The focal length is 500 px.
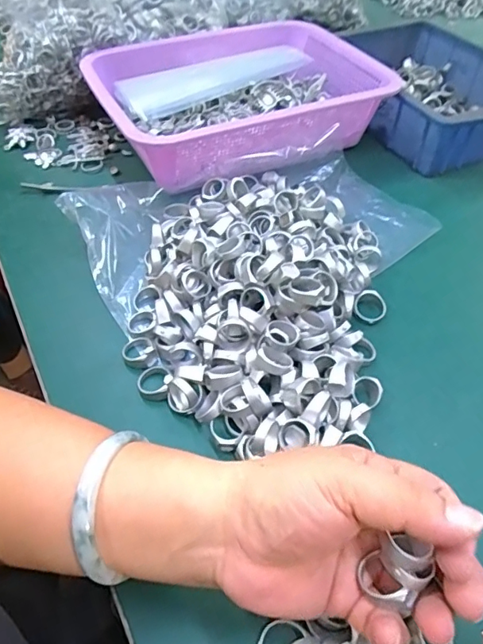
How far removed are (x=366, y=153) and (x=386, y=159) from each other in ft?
0.076

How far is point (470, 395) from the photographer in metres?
0.369

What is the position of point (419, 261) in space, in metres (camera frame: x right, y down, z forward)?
(0.159, -0.055, 0.455)

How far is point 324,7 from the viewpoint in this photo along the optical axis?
739 mm

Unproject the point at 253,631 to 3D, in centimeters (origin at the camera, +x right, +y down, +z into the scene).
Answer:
(0.6, 16.1, 27.1)

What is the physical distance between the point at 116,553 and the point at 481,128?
52.0 cm

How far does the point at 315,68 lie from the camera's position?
23.14 inches

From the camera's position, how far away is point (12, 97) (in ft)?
1.865

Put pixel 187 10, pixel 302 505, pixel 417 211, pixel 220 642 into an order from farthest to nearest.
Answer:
pixel 187 10
pixel 417 211
pixel 220 642
pixel 302 505

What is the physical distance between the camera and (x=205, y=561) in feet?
0.719

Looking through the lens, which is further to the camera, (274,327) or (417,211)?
(417,211)

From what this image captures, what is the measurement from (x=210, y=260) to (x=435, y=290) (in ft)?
0.645

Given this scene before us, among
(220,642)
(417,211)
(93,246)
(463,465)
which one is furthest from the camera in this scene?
(417,211)

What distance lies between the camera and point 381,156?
0.571 metres

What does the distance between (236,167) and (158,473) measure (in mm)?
355

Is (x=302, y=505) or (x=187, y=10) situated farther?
(x=187, y=10)

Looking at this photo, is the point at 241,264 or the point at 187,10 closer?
the point at 241,264

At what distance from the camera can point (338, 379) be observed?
33.4 cm

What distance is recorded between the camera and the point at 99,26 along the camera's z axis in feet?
1.834

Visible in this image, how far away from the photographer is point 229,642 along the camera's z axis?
26.8cm

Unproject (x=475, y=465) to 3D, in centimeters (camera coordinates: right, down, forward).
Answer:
(15.0, 9.2, 33.3)

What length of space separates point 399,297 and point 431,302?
0.027m

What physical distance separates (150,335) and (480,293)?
279 millimetres
